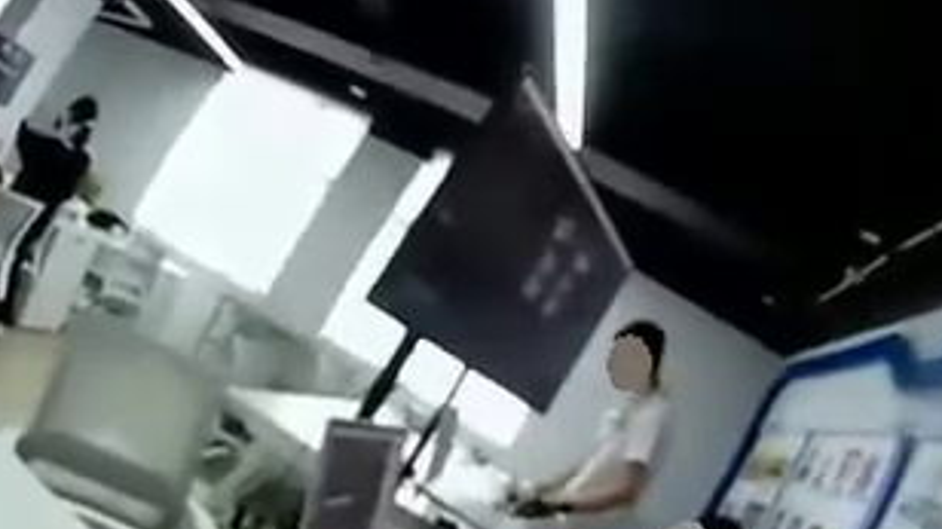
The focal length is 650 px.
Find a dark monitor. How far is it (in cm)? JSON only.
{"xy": [512, 264], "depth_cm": 93.4}
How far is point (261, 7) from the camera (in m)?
4.195
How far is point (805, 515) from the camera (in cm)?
268.1
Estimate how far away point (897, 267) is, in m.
2.771
